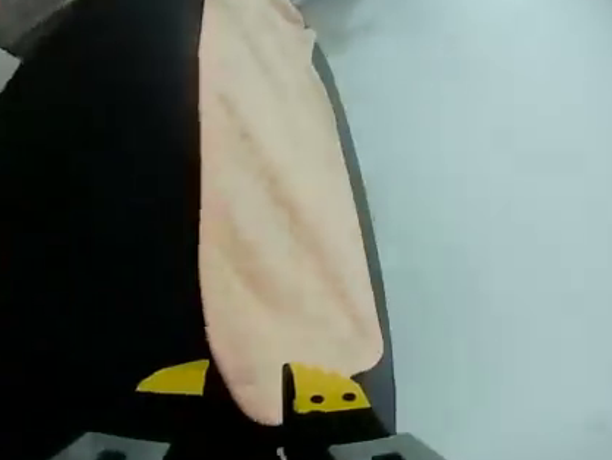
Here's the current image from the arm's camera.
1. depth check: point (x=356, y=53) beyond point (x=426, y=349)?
Yes
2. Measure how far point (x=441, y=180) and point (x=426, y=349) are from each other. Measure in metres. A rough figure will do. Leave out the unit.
0.39
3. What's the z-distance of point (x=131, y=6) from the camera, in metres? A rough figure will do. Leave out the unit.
0.13
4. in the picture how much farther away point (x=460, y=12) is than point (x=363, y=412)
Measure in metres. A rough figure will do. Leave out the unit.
0.71
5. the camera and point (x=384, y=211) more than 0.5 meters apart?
Yes
